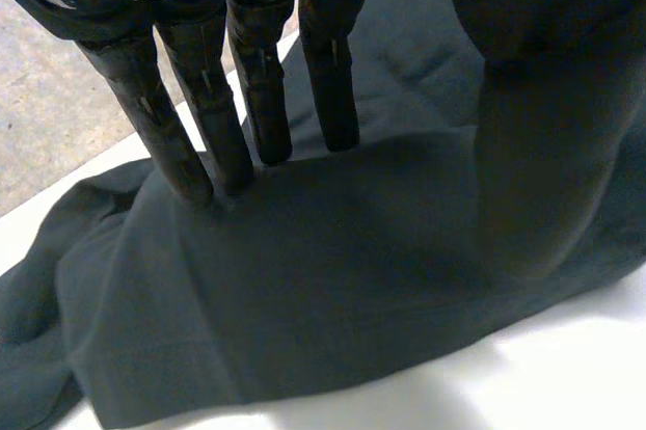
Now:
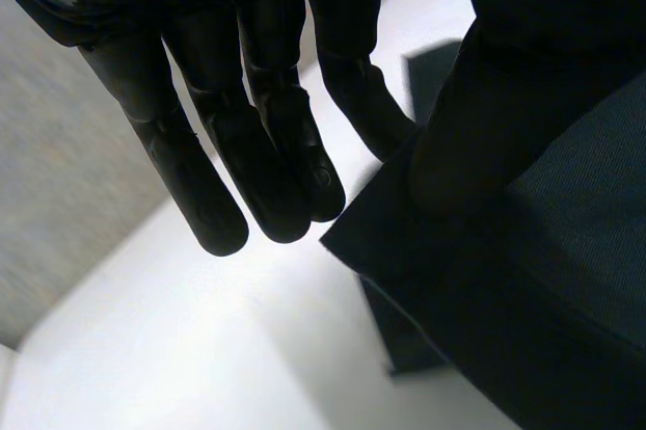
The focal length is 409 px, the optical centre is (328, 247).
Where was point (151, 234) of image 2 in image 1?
[6, 225]
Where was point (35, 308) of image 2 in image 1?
out of view
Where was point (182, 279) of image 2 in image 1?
[4, 268]
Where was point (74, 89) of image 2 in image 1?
out of view
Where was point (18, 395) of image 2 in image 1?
out of view
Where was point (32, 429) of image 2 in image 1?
out of view
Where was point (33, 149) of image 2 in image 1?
out of view
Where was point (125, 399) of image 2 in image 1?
out of view
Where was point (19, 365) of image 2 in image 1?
out of view
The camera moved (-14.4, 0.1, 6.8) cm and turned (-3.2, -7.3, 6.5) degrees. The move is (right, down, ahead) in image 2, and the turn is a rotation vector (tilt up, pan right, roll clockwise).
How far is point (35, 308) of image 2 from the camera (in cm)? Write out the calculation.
Match in image 1: out of view, so can't triangulate
Estimated depth ≈ 59.9 cm
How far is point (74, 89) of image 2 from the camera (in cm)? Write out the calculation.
Match in image 1: out of view, so can't triangulate
Estimated depth ≈ 53.3 cm
